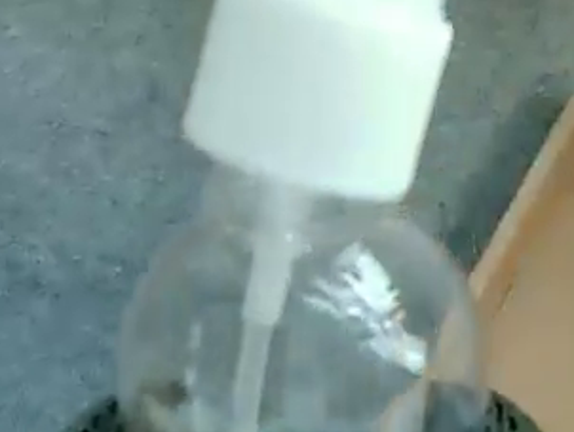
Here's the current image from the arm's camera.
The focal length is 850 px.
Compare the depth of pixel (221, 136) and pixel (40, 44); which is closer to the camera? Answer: pixel (221, 136)
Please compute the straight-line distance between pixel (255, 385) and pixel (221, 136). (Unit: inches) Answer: around 1.2 in
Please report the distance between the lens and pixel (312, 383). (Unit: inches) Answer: around 4.0 in
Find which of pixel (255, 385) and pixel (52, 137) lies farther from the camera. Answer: pixel (52, 137)
